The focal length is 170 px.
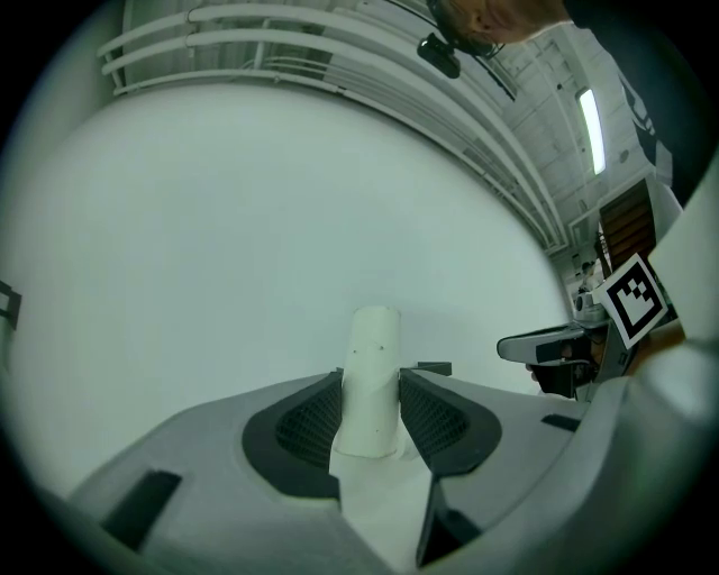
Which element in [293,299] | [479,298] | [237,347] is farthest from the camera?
[479,298]

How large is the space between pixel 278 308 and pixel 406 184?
0.610 m

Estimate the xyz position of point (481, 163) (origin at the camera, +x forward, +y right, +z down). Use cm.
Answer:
(125.8, 116.0, -122.0)

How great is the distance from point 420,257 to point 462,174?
1191 mm

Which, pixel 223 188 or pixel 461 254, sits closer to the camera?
pixel 223 188

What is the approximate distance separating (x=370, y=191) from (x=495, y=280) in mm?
629

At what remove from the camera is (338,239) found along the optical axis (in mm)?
353

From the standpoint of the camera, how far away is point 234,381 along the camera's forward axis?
0.191m

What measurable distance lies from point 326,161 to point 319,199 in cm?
18.8

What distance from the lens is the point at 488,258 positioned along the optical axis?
0.664 m

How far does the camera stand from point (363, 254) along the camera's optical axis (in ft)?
1.200

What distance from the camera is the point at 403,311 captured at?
0.354 metres

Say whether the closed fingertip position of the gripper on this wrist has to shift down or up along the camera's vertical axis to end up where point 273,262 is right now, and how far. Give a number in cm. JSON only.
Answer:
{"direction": "up", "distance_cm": 9.7}

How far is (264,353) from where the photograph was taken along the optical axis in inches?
8.84

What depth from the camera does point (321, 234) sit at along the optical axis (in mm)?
341

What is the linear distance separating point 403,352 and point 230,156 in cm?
64.4

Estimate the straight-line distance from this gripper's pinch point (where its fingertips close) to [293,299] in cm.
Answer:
20.8

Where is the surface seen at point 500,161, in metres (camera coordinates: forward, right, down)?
(1.153, 1.328, -1.223)

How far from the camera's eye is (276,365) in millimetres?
226

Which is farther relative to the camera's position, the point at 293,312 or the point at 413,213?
the point at 413,213

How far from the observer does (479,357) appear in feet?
1.340

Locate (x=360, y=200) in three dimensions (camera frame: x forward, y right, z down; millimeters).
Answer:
(430, -11, -233)

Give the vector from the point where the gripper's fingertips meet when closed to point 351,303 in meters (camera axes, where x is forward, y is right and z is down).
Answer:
(0.202, -0.032, -0.021)

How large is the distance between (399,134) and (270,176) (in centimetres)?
99.8

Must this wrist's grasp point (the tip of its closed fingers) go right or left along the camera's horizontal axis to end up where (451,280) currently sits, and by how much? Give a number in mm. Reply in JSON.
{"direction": "right", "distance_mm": 248}

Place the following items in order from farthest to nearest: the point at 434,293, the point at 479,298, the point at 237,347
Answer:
the point at 479,298
the point at 434,293
the point at 237,347

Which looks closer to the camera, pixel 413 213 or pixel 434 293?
pixel 434 293
